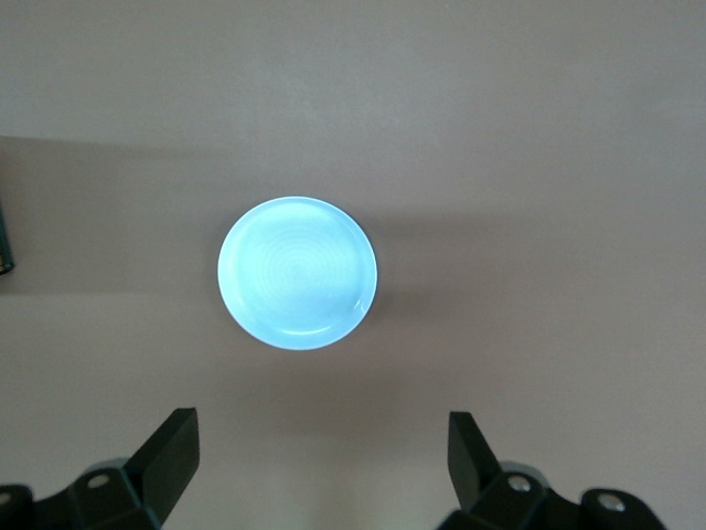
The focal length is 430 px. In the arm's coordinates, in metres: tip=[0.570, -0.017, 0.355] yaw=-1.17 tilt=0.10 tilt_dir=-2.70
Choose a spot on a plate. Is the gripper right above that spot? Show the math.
Plate: pixel (298, 267)
Where the gripper would land: (342, 253)
Gap right in the image ≈ -0.053 m
Gap up in the image ≈ -0.017 m
Image right, in the arm's axes = (cos(yaw), sin(yaw)) = (cos(-1.17), sin(-1.17)) = (0.390, -0.921)
Image up, in the arm's axes = (-sin(yaw), cos(yaw)) = (0.921, 0.390)
Move = gap right × image right + gap up × image up = -0.053 × (0.390, -0.921) + (-0.017) × (0.921, 0.390) = (-0.036, 0.042) m
New position = tip + move = (0.570, -0.017) + (-0.036, 0.042) = (0.534, 0.025) m
Length of the move = √((-0.036)² + 0.042²) = 0.055 m
Lined up (within 0.02 m)? 0.055 ≥ 0.02, so no
